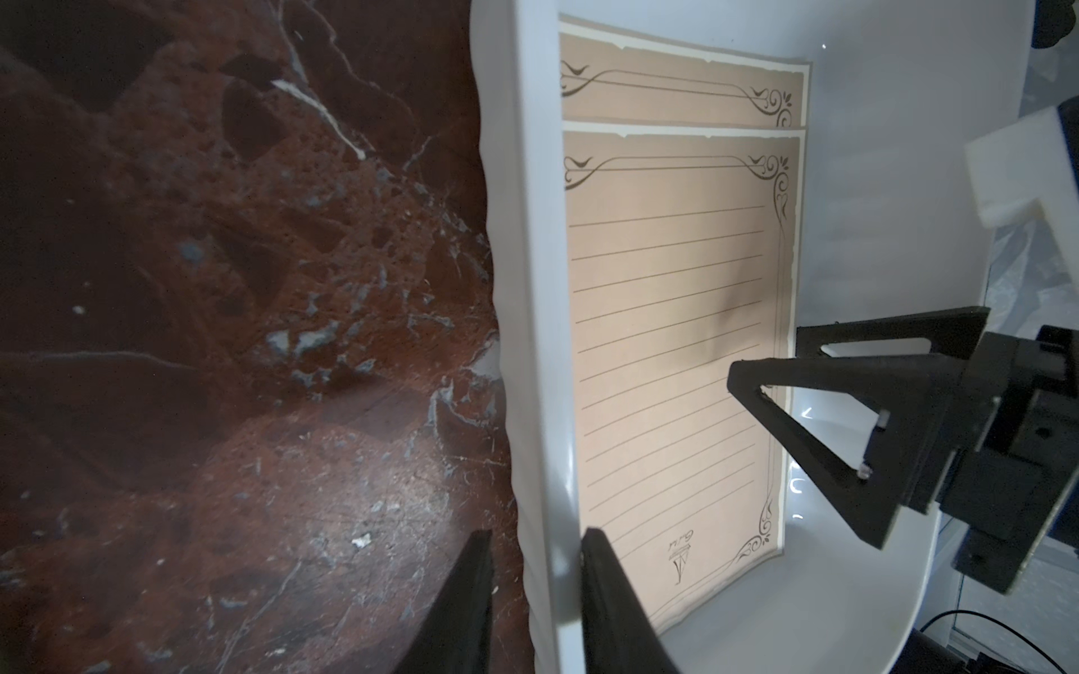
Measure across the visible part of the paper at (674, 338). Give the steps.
True size ~ 24.8 cm
Endpoints: (662, 628), (684, 127)
Size in the image = sqrt((684 - 662)**2 + (628 - 127)**2) = 501 px
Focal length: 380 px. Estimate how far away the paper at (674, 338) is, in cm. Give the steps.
Depth = focal length * true size / size in the image = 380 * 24.8 / 501 = 18.8 cm
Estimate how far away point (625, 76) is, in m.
0.147
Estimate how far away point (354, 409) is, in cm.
12.8
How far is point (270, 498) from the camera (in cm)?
12.0
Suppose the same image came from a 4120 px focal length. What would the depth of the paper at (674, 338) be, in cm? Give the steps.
Depth = focal length * true size / size in the image = 4120 * 24.8 / 501 = 203.9 cm
